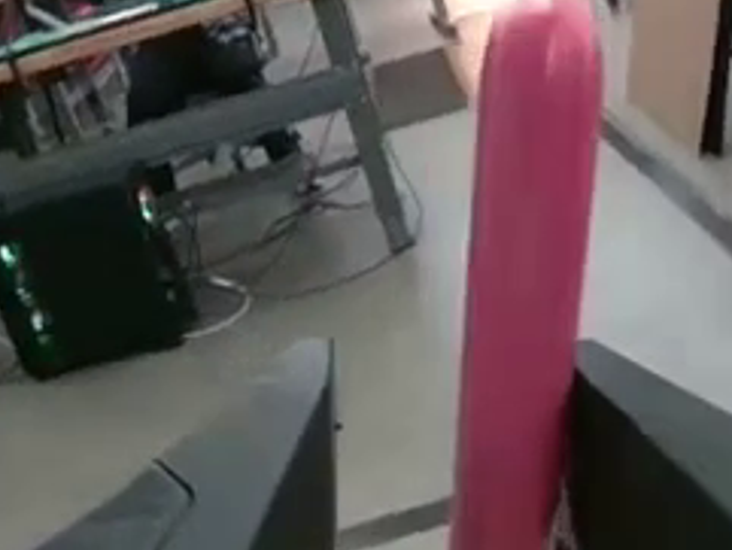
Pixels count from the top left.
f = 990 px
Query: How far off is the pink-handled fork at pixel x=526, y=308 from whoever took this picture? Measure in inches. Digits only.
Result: 3.5
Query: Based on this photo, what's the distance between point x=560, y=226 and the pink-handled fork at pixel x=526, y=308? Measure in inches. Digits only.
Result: 0.3
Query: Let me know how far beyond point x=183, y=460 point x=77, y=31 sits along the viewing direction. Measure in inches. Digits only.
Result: 99.6
